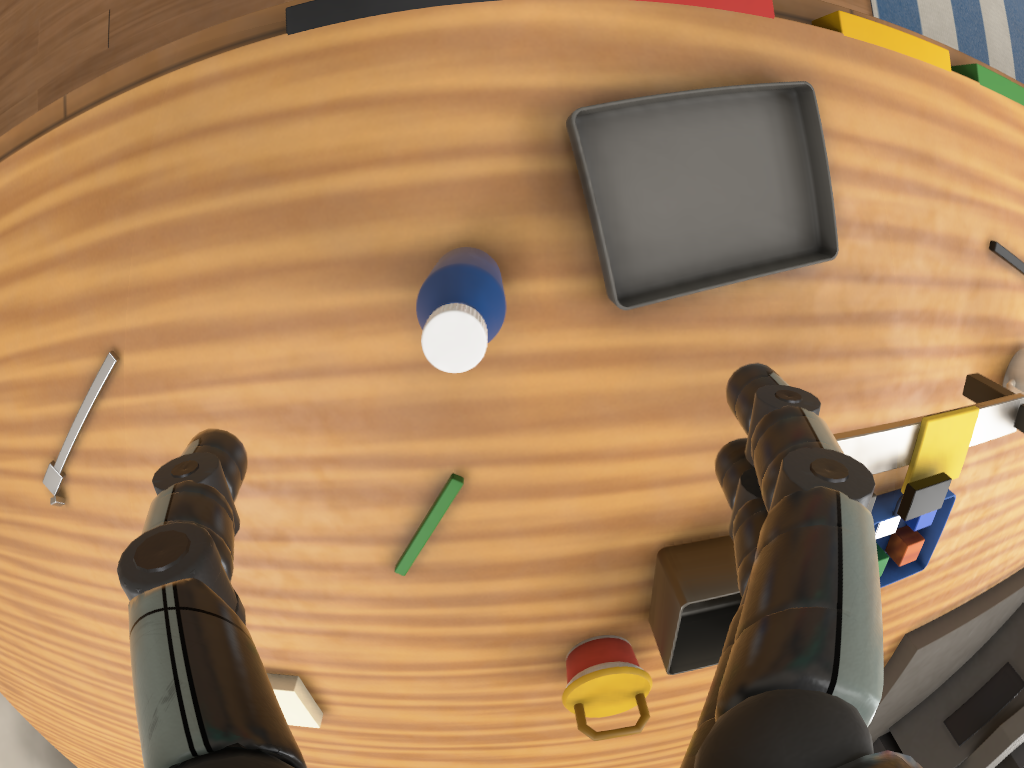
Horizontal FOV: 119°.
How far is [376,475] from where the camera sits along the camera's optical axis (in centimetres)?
45.5

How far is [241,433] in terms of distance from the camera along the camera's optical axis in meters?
0.432

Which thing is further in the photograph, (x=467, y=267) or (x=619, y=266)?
(x=619, y=266)

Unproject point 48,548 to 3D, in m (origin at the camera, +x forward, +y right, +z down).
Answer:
(0.489, -0.711, 0.252)

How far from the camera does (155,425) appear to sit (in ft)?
1.390

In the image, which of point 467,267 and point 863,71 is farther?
point 863,71

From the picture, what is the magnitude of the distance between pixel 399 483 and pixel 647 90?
1.358 feet

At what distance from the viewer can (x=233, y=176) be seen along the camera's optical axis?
13.53 inches

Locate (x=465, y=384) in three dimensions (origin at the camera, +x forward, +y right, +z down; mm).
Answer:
(425, -40, 0)

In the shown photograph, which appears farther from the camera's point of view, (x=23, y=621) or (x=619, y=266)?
(x=23, y=621)

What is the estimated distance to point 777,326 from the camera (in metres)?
0.419

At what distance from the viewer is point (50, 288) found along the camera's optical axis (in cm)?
35.8

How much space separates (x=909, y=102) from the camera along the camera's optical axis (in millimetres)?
333

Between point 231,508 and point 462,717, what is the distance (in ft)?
2.313

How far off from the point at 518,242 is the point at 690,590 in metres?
0.366

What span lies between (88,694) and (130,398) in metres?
0.908

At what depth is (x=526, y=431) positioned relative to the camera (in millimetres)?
445

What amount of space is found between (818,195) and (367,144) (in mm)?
390

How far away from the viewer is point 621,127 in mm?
347

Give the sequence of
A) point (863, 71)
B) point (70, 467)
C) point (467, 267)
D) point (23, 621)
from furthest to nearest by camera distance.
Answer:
point (23, 621)
point (70, 467)
point (863, 71)
point (467, 267)

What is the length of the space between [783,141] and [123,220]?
0.605 m

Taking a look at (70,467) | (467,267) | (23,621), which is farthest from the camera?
(23,621)

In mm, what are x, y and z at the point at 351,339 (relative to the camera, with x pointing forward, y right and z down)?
(404, -137, -38)
